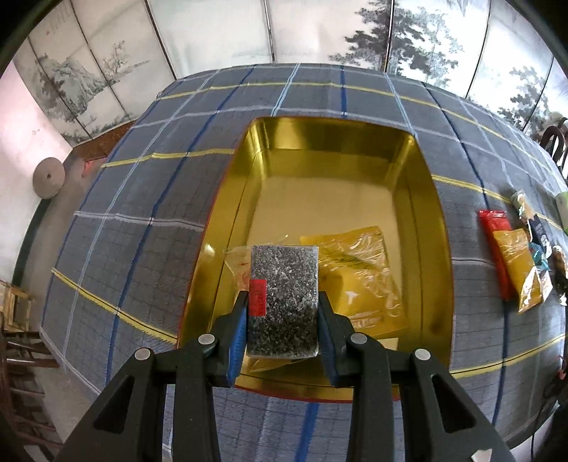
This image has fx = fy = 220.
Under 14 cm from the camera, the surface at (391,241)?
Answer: No
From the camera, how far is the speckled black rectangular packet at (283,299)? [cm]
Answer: 10.2 cm from the camera.
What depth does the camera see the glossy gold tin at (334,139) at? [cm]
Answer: That's 21.6 cm.
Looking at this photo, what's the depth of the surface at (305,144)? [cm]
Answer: The camera is 22.8 cm from the surface at (305,144).
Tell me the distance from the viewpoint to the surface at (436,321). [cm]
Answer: Approximately 12.3 cm.
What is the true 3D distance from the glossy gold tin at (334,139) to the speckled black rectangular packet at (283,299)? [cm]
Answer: The distance is about 18.8 cm.
